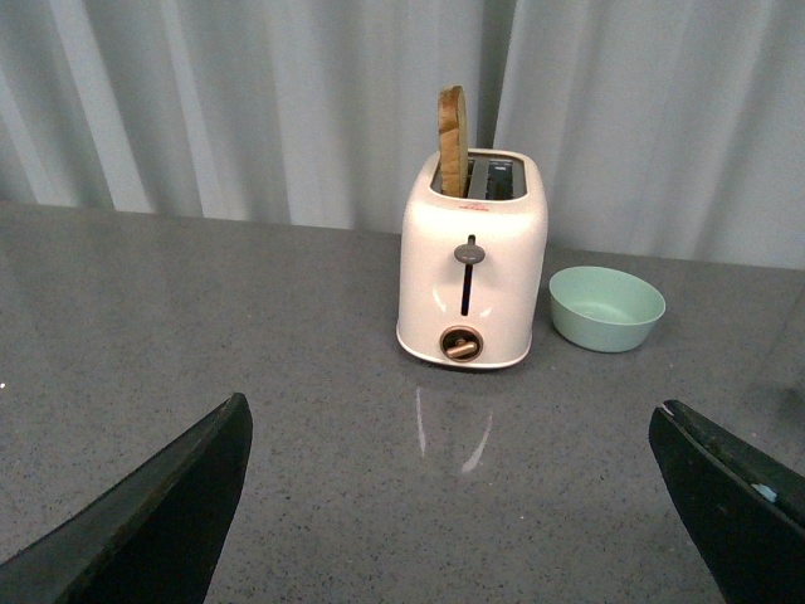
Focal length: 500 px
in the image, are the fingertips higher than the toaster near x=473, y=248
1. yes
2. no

2

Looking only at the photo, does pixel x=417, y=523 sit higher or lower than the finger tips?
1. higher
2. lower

2

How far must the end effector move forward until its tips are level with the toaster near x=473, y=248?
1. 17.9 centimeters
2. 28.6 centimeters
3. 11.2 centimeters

2

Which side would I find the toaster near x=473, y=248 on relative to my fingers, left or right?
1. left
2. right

2

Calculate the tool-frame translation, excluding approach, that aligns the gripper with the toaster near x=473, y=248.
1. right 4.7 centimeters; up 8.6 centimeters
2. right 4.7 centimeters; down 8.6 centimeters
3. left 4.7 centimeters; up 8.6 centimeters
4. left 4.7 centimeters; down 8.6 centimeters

2

